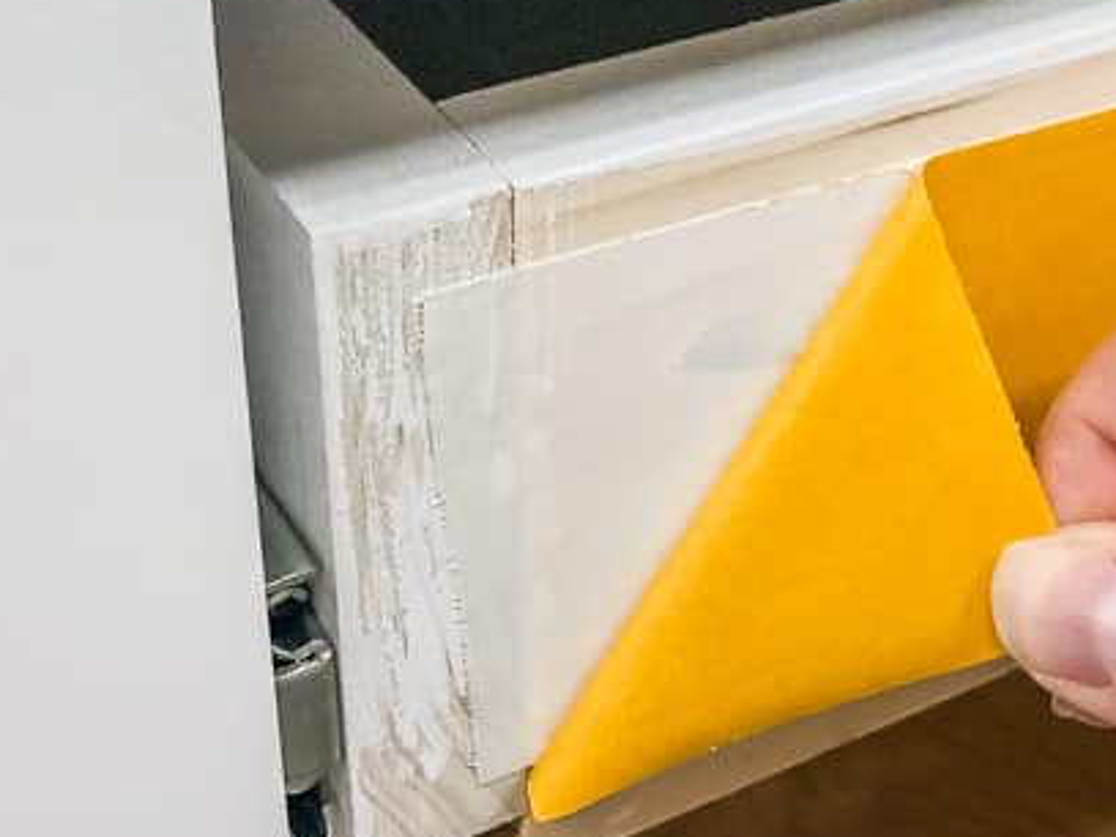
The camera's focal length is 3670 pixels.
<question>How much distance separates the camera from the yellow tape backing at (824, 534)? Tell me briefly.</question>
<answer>Estimated at 42.1 cm.</answer>
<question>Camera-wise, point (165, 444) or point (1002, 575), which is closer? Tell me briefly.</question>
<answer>Point (165, 444) sits closer.</answer>
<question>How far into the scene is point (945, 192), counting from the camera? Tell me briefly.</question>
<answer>The depth is 41.9 cm.</answer>
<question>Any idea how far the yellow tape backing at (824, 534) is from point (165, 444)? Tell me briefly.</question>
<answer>Looks like 8.1 cm.</answer>
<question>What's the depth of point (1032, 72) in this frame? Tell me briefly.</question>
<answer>That's 42.0 cm.</answer>
